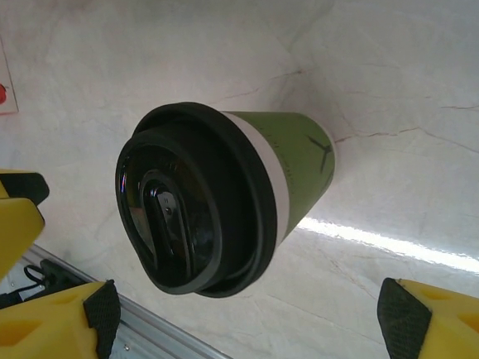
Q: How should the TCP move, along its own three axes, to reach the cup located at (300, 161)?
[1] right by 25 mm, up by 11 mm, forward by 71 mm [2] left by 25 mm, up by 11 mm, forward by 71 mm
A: 1
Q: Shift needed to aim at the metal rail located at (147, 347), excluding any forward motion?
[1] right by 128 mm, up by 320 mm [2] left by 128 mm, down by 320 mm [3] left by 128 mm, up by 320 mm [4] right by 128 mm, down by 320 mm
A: 2
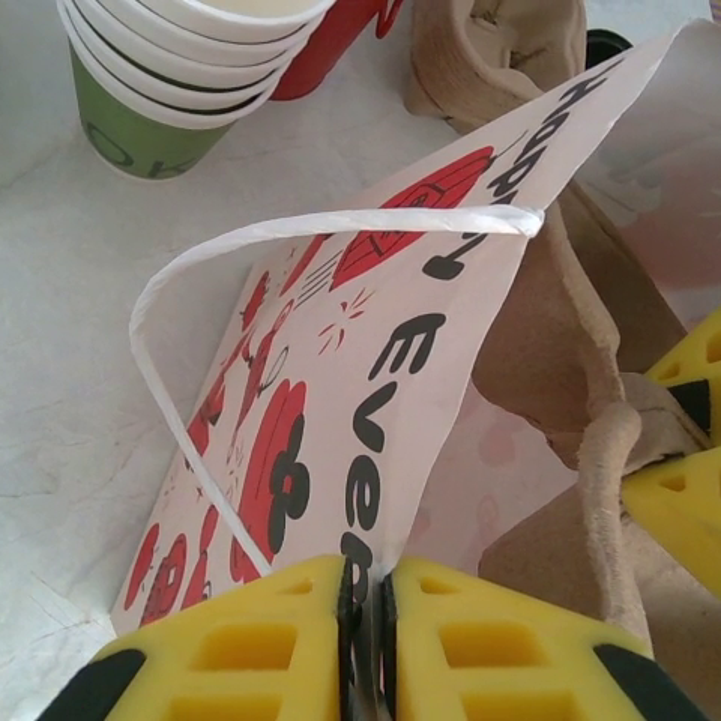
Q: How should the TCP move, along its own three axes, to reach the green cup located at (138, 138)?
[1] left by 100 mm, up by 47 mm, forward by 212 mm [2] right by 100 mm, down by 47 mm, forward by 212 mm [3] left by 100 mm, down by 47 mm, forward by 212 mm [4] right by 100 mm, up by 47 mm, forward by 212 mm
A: 1
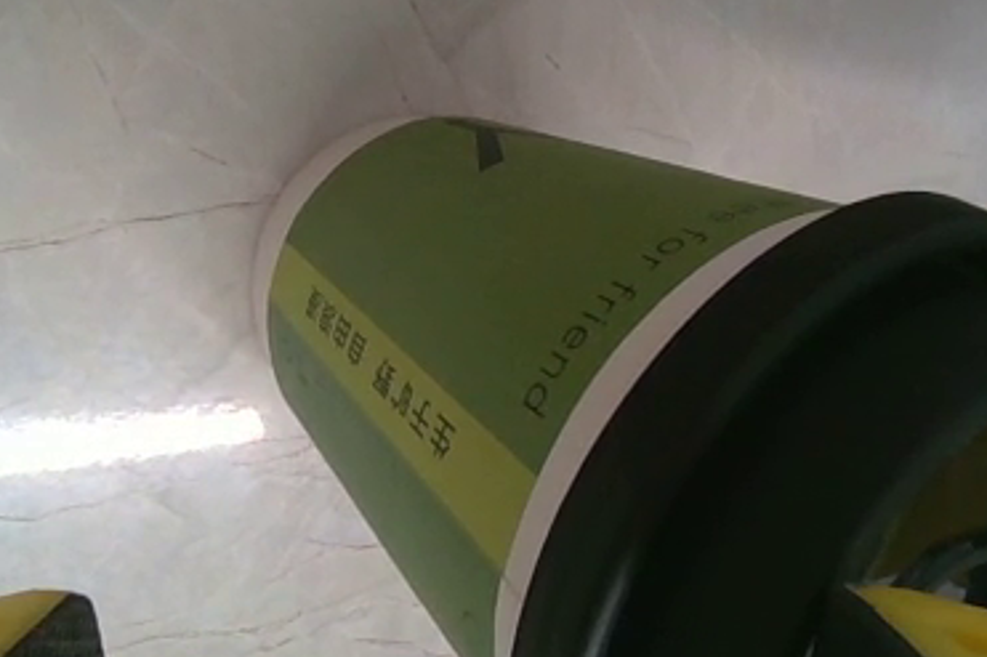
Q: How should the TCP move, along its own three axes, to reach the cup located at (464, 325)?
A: right by 1 mm, up by 9 mm, forward by 40 mm
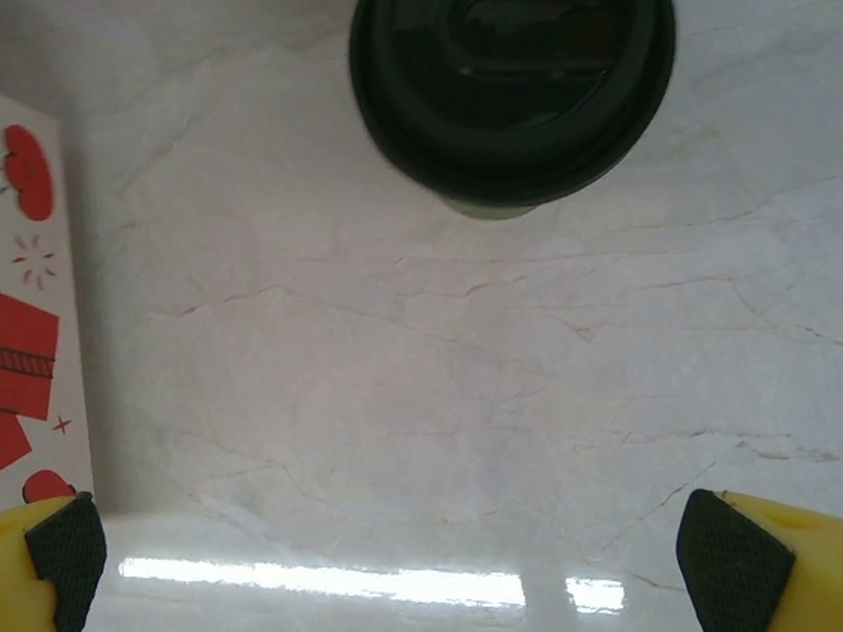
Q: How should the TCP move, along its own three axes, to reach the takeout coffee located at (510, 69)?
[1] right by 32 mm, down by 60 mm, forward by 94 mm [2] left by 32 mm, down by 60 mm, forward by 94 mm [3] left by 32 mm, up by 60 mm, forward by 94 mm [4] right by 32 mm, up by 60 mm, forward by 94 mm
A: 4
